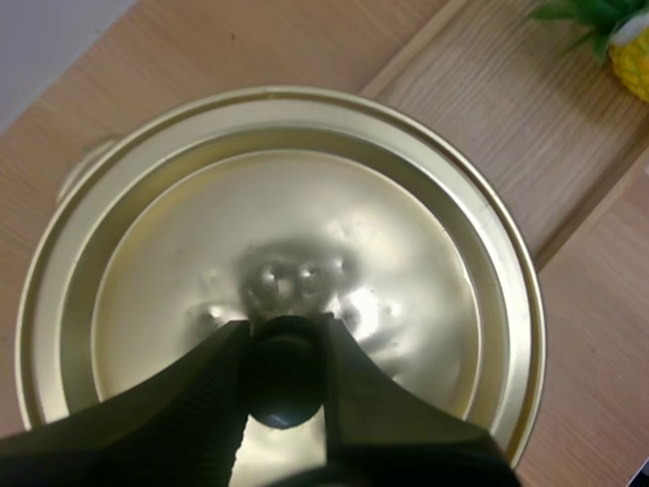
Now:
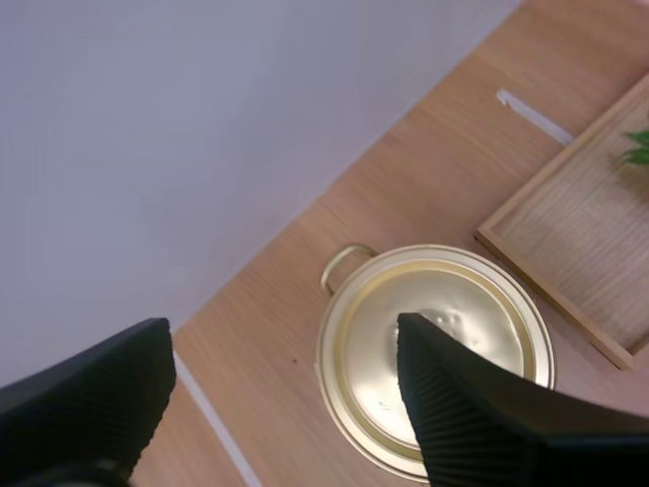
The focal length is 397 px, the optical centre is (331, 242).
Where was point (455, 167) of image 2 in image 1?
[303, 16]
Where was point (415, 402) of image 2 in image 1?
on the gripper
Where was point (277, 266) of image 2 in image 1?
[3, 185]
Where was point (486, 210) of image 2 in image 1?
[349, 85]
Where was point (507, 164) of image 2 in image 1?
[378, 16]
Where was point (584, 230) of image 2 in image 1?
[478, 115]
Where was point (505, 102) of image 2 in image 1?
out of view
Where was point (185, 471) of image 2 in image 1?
out of view
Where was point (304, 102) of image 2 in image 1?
out of view
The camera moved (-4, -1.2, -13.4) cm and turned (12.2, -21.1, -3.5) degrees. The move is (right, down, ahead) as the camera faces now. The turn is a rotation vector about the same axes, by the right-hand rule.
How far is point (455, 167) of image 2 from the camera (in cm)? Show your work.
Match in image 1: (303, 16)
Lens distortion: small
Without the rotation = (303, 16) rotated by (-12.2, 21.1, 3.5) degrees = (460, 113)
Parallax in y = 113 − 167 = -54 px
Pixels from centre = 113 − 242 = -129 px
Depth = (focal length × move down − pixels from centre × move ahead) / parallax = (397 × (-1.2) − (-129) × (-13.4)) / (-54) = (-476.4 − 1728.6) / (-54) = -2205 / (-54) = 40.8 cm
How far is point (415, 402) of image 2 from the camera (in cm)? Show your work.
Match in image 1: it moves with the camera, so can't triangulate
Depth by eye ≈ 10.1 cm
